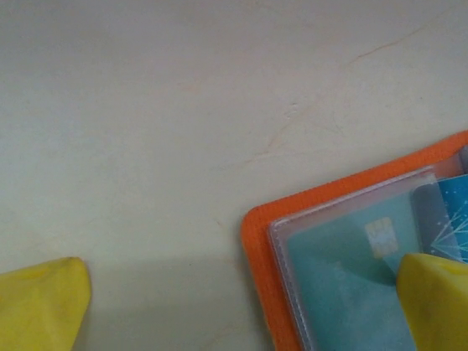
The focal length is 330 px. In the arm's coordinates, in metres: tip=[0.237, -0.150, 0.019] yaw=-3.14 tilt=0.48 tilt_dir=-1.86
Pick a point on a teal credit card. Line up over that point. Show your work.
Teal credit card: at (345, 258)
Where the gripper would land: (237, 265)
Offset right in the picture ≈ 0.031 m
Offset up in the picture ≈ 0.002 m
Picture right, in the arm's axes = (cos(yaw), sin(yaw)) = (cos(-3.14), sin(-3.14)) = (-1.000, -0.002)
Picture up, in the arm's axes = (-sin(yaw), cos(yaw)) = (0.002, -1.000)
Move = offset right × picture right + offset up × picture up = 0.031 × (-1.000, -0.002) + 0.002 × (0.002, -1.000) = (-0.031, -0.002) m
Goal = tip + move = (0.237, -0.150) + (-0.031, -0.002) = (0.206, -0.152) m
Length of the move = √((-0.031)² + (-0.002)²) = 0.031 m
Already lined up (within 0.02 m)? 0.031 ≥ 0.02, so no
